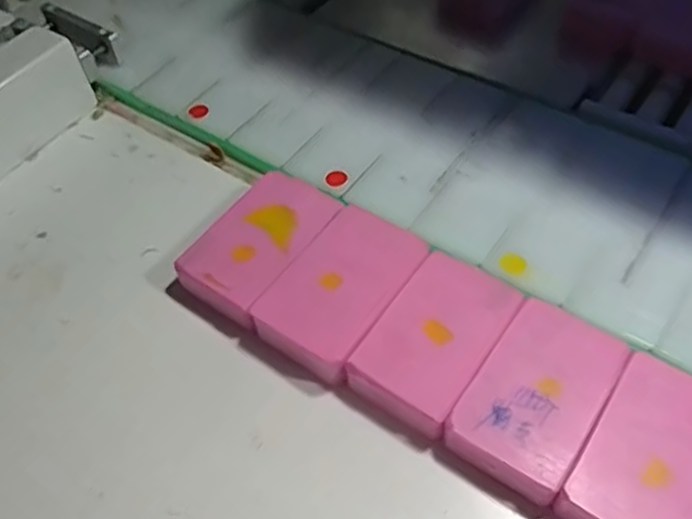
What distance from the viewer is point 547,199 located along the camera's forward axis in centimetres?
31.4

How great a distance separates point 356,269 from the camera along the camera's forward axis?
0.281 meters

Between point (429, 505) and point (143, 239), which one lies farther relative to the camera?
point (143, 239)

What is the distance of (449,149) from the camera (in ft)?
1.113

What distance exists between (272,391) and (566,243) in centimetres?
14.4

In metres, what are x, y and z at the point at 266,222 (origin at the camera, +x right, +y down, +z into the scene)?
(-0.036, -0.017, 0.301)

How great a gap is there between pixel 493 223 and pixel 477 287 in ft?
0.159

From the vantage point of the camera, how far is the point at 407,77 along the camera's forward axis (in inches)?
15.00

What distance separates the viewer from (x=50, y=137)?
1.236 ft

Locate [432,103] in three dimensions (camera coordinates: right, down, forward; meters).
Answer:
(0.046, -0.084, 0.362)

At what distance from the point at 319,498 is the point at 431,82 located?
0.234 metres

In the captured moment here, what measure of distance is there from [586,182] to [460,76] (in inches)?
3.91

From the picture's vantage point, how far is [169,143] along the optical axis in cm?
37.3

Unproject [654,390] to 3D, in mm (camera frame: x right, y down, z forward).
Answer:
(111, 47, 241)

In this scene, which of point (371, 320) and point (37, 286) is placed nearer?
point (371, 320)

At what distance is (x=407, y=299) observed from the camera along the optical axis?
0.270 metres

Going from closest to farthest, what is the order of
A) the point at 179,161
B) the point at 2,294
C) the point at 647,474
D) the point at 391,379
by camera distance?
the point at 647,474 → the point at 391,379 → the point at 2,294 → the point at 179,161

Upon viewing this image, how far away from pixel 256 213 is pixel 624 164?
0.179 meters

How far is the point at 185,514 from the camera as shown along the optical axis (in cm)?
24.4

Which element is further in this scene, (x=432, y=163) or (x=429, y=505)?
(x=432, y=163)

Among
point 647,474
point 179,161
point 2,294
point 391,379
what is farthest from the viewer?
point 179,161

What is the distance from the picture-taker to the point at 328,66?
39.5cm

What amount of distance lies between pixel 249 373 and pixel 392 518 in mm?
83
